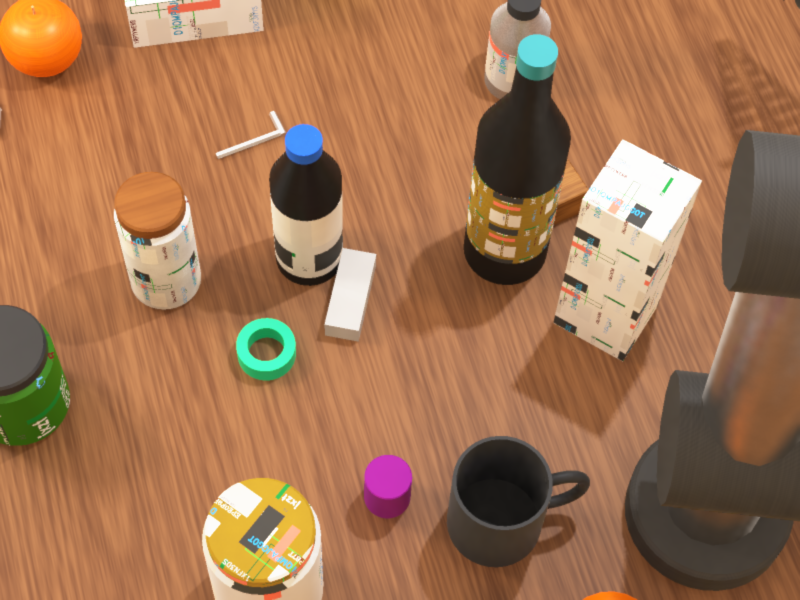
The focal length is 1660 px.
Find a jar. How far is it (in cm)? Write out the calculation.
Pixel: (157, 240)
Endpoints: (122, 249), (193, 231)
Size in the image = √((193 − 122)² + (249 − 231)²) = 73 px
Physical size ≈ 6.2 cm
Depth = focal length × physical size / size in the image = 1660 × 6.2 / 73 = 141.0 cm
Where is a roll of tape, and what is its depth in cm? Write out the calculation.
Pixel: (258, 333)
Endpoints: (262, 319), (270, 379)
Size in the image = √((270 − 262)² + (379 − 319)²) = 61 px
Physical size ≈ 5.4 cm
Depth = focal length × physical size / size in the image = 1660 × 5.4 / 61 = 147.0 cm
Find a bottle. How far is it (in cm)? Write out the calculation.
Pixel: (306, 208)
Endpoints: (271, 205), (341, 204)
Size in the image = √((341 − 271)² + (205 − 204)²) = 70 px
Physical size ≈ 5.8 cm
Depth = focal length × physical size / size in the image = 1660 × 5.8 / 70 = 137.5 cm
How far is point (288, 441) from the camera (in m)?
1.416
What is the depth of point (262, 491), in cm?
123.9
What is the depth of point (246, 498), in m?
1.237
